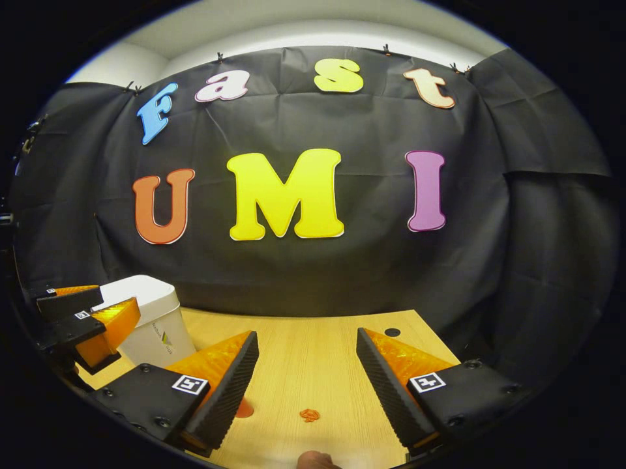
point (156,270) z-depth: 26.0 in
point (451,152)–point (298,148) distance: 22.9 in
greater camera distance (point (451,152), point (321,358)): point (451,152)
distance between point (321,358) and point (312,357): 1.0 in
